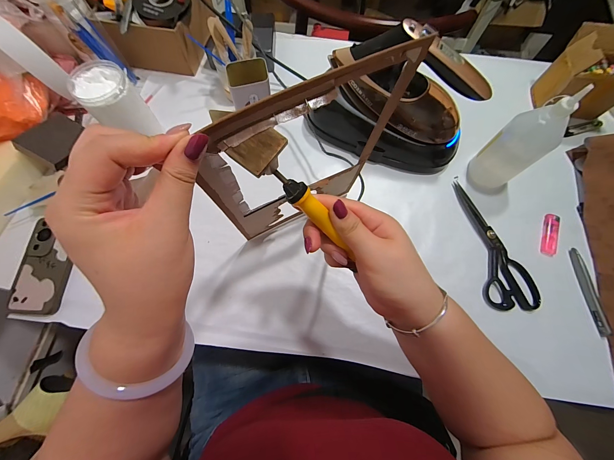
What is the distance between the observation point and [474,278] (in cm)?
44.5

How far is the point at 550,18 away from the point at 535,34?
156 mm

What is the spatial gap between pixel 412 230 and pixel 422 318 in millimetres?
275

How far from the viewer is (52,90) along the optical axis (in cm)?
48.8

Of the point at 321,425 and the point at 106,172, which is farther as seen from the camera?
the point at 321,425

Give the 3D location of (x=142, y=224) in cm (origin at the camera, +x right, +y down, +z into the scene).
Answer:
(-9.9, -0.3, 15.5)

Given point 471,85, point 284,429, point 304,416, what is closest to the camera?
point 284,429

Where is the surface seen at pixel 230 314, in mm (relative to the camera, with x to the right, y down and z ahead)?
(-125, 138, 420)

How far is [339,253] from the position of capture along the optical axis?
9.72 inches

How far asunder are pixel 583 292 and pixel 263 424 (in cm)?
55.0

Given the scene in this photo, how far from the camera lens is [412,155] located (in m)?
0.497

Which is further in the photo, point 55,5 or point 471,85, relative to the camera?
point 55,5

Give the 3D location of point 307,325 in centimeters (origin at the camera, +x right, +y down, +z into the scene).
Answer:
(0.1, 15.5, 42.0)

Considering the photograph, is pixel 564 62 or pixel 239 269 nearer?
pixel 239 269

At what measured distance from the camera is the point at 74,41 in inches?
21.03

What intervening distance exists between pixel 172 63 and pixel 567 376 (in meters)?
0.930

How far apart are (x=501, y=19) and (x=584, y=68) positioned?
4.318 ft

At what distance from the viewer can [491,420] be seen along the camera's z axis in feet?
0.868

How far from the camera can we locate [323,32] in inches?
39.95

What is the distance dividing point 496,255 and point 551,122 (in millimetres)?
216

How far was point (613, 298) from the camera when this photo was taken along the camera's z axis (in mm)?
434

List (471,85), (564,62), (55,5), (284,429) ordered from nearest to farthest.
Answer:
(284,429)
(471,85)
(55,5)
(564,62)

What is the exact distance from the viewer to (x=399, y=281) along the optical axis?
216 millimetres
